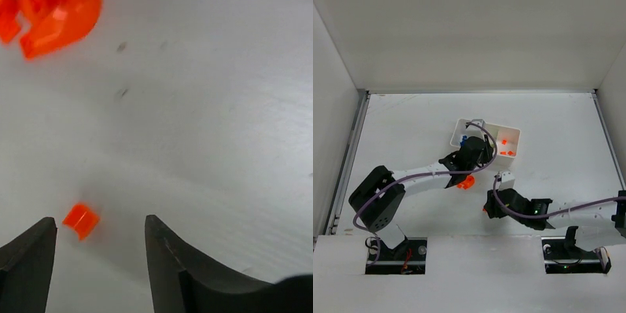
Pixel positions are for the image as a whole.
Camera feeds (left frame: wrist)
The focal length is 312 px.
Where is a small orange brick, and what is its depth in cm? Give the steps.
Location: (81, 221)
Endpoints: (70, 210), (91, 230)
Size in the image = √((91 - 70)² + (230 - 210)²) = 29 px
Real size ≈ 1.8 cm
Distance from the camera = focal length × real size / size in the image = 312 × 1.8 / 29 = 19.4 cm
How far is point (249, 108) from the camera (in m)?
0.16
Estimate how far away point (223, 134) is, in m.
0.17
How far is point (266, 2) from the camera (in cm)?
15.7
